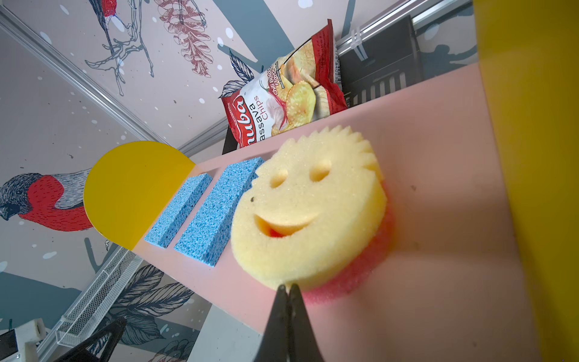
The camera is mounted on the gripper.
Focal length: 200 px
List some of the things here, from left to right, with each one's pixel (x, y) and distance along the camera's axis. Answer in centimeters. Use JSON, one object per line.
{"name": "blue sponge", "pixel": [166, 228], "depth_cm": 29.6}
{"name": "blue sponge", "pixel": [204, 240], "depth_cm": 19.9}
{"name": "red chips bag", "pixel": [302, 87], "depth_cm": 30.7}
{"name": "yellow smiley sponge", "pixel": [311, 209], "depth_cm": 11.0}

